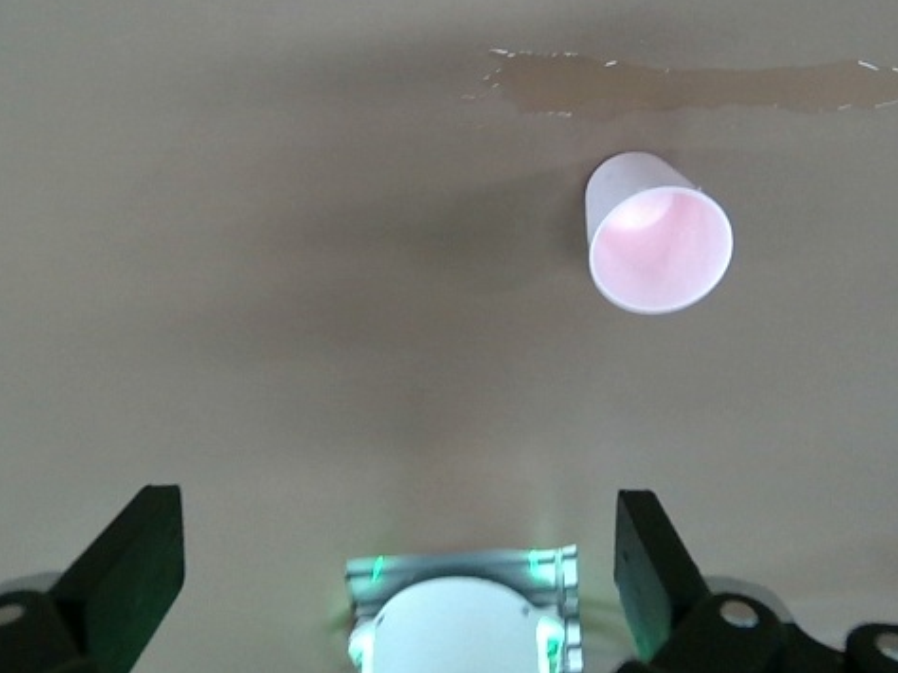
1. How far from the tips of my gripper is the pink cup? Reply in plain English.
Close to 32.4cm.
